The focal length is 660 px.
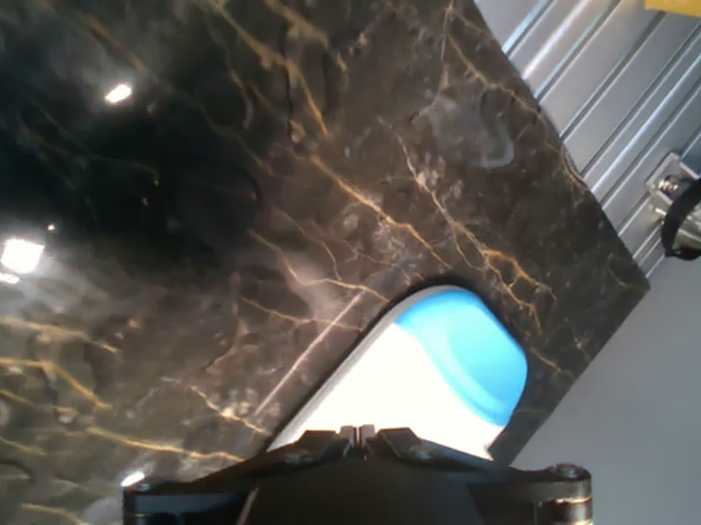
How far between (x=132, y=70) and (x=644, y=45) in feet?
0.96

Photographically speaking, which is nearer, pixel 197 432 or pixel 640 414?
pixel 197 432

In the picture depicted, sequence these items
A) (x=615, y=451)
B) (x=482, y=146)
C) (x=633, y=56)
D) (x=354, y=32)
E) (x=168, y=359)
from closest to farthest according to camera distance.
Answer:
1. (x=354, y=32)
2. (x=168, y=359)
3. (x=482, y=146)
4. (x=633, y=56)
5. (x=615, y=451)

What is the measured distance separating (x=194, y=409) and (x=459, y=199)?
0.17m

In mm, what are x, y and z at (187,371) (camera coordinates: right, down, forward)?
(-72, 48, 296)

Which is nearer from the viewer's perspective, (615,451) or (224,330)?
(224,330)

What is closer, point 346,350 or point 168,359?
point 168,359

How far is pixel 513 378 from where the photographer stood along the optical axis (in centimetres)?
41.6

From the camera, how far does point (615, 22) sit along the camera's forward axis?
1.143ft

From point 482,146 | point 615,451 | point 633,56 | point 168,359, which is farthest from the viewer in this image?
point 615,451

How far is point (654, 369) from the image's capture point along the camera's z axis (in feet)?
1.92

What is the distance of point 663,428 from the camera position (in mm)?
571

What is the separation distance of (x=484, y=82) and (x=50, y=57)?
19.1 cm

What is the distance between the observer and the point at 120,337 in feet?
0.88

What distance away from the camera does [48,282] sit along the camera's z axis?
0.24m

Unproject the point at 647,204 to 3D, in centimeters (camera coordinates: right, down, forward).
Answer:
(21.1, -4.1, 46.4)

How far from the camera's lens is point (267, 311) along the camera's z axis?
305mm

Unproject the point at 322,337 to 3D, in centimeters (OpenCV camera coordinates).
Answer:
(-1.4, 3.8, 33.5)

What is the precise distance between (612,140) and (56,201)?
1.042 feet

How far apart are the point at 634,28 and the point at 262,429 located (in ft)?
0.97

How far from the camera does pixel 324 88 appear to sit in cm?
26.4

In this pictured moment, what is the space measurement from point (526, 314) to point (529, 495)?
0.33 metres

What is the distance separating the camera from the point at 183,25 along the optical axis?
0.727ft
